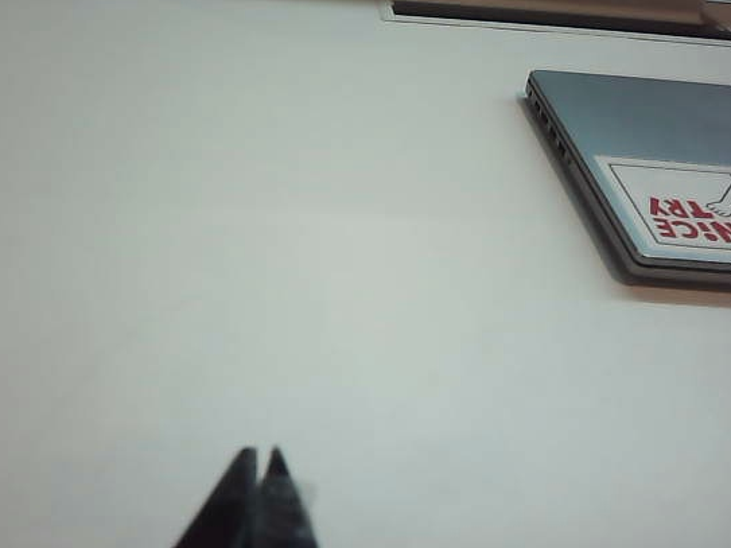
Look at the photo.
Q: Test item: indicate whether the laptop near (646, 171) is located left or right of the gripper.
A: right
Q: Depth estimate for the laptop near (646, 171), please.
A: approximately 37.4cm
